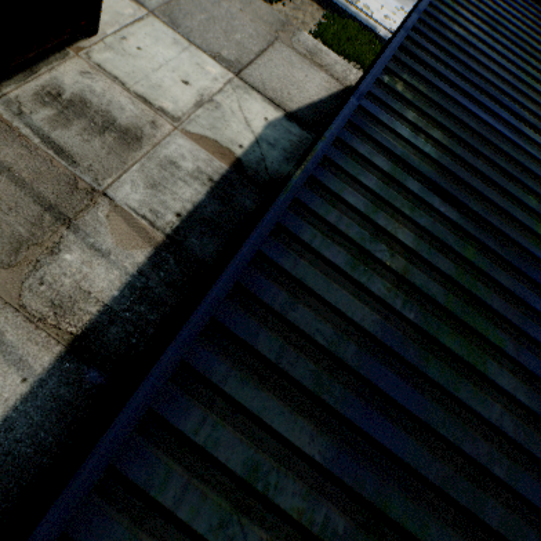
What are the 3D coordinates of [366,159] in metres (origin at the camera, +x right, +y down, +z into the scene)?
(0.76, -0.93, 3.79)

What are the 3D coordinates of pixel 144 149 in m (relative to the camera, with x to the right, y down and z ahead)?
(-1.96, -1.86, 6.51)

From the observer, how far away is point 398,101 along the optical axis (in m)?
4.48

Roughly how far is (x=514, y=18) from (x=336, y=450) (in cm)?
731

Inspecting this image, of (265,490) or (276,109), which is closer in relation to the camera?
(265,490)

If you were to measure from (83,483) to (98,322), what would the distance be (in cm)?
355

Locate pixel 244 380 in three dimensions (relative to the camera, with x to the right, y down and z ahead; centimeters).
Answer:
(-15, 58, 237)

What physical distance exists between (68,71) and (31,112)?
113cm

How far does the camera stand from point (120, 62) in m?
7.15

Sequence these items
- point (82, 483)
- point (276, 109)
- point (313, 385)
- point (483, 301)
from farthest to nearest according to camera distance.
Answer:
point (276, 109) > point (483, 301) > point (313, 385) > point (82, 483)

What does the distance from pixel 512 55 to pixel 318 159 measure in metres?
4.54

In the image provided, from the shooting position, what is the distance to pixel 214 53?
837 cm

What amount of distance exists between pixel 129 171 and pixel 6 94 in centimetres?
209

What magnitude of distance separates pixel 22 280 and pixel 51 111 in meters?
2.81

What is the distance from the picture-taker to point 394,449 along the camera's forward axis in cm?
260

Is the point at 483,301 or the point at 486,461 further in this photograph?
the point at 483,301

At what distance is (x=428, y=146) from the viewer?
4.27 m

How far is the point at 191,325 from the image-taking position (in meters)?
2.25

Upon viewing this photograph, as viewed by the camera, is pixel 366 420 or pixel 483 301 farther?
pixel 483 301

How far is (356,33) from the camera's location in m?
11.0

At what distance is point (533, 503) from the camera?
2866mm

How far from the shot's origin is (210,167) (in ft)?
22.8

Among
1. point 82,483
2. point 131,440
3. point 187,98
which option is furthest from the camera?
point 187,98
